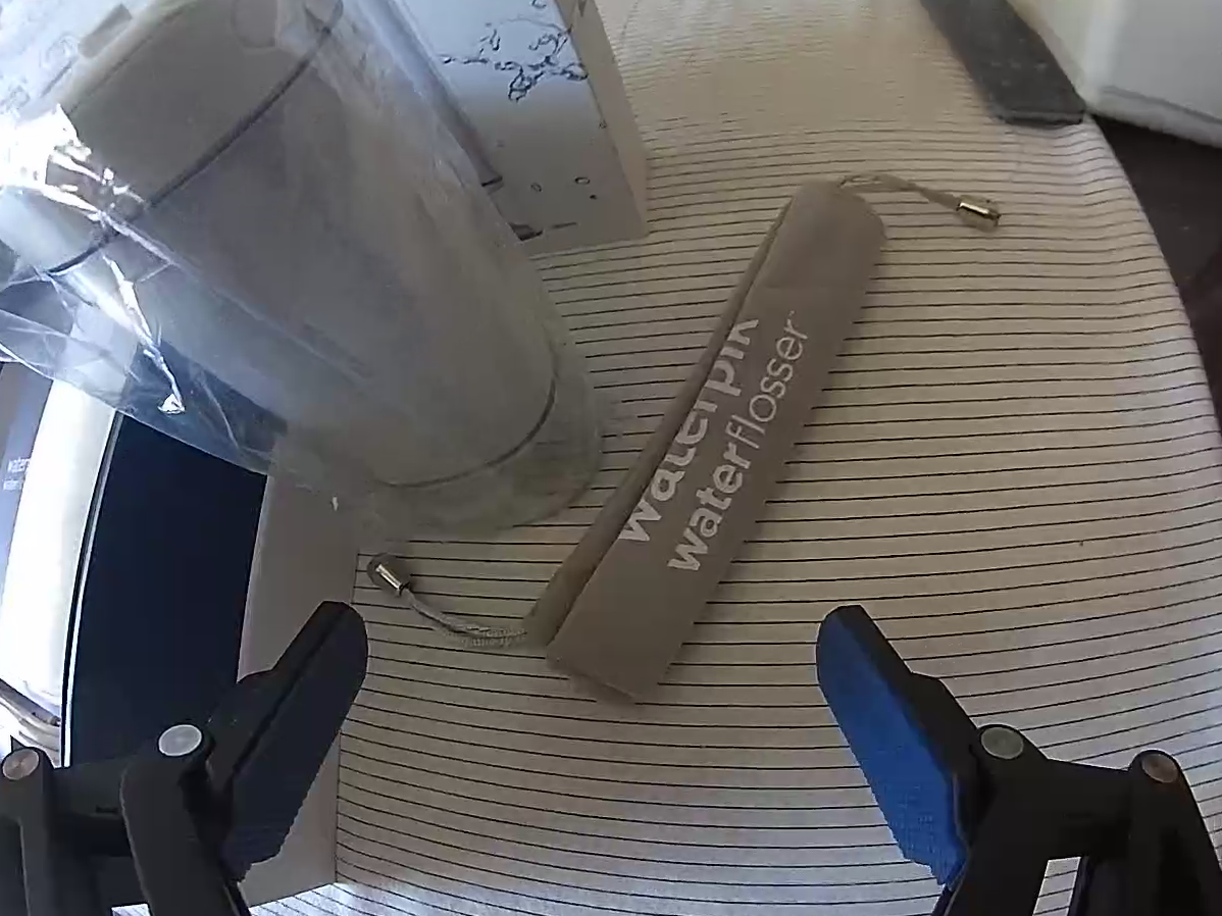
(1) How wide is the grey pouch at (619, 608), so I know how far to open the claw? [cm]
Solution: Best guess: 3.2 centimeters.
